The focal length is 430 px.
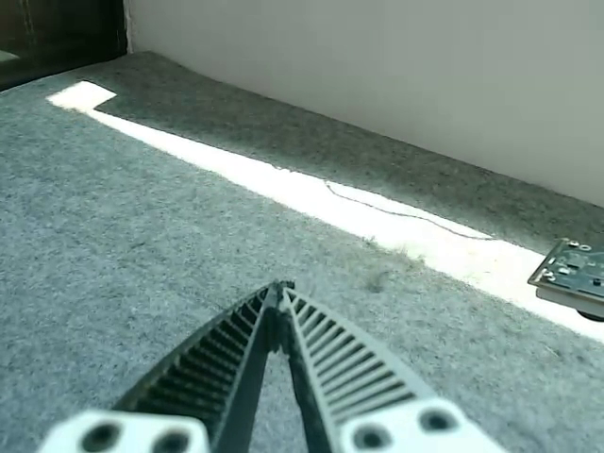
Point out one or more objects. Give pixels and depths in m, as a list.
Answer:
- wall [377,66]: 0.446 m

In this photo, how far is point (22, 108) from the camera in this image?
1.370ft

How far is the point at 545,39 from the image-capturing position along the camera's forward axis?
371 mm

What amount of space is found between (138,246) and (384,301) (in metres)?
0.172

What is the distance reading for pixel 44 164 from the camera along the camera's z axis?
35.2 centimetres

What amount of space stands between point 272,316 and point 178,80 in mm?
464

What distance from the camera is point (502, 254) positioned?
0.339m

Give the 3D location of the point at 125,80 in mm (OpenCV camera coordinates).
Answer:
(-206, -168, 495)

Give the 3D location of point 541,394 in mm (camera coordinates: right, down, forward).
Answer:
(136, 97, 243)

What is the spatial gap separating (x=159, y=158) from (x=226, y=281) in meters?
0.163

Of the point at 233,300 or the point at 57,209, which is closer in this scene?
the point at 233,300

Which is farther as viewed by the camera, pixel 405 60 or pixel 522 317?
pixel 405 60

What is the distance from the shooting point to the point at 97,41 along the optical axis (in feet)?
1.788

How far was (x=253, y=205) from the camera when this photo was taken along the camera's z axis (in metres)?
0.347

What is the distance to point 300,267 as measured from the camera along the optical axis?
298 millimetres

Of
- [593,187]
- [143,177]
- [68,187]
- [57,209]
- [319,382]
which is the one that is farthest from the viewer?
[593,187]

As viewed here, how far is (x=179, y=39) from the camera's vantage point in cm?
53.7

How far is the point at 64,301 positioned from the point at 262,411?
0.135m
